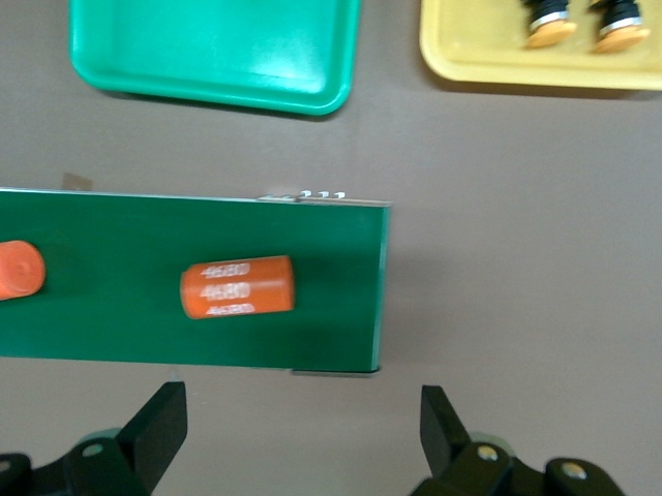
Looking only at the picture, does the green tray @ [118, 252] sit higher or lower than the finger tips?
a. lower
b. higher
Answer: b
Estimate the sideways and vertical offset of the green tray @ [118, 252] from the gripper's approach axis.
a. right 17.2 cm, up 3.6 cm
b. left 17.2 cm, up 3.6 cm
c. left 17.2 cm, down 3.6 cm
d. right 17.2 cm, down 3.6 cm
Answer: b
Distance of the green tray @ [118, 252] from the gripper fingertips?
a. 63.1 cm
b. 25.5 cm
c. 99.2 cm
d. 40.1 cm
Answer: b
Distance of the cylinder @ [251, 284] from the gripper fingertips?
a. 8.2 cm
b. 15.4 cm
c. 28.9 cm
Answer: b
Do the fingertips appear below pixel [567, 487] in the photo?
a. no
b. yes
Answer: a
